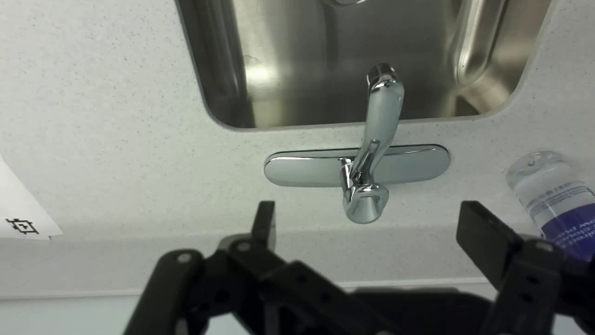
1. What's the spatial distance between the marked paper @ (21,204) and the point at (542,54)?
About 29.5 inches.
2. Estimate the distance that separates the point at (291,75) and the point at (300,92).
About 1.2 inches.
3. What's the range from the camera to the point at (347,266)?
About 20.5 inches.
